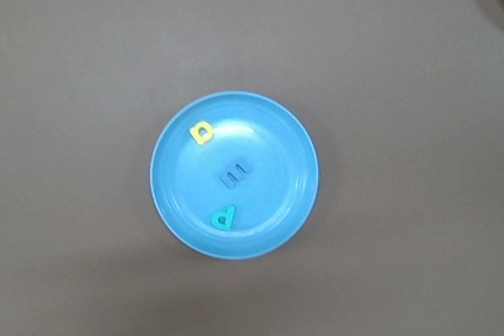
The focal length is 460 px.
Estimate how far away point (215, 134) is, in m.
0.556
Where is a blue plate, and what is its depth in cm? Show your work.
Pixel: (234, 161)
Opposite edges: (175, 234), (293, 115)
Apparent size = √((293 - 175)² + (234 - 115)²) = 168 px
Real size ≈ 19.8 cm
Distance = focal length × real size / apparent size = 460 × 19.8 / 168 = 54.2 cm
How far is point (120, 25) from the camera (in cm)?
55.1
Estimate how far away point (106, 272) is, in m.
0.572
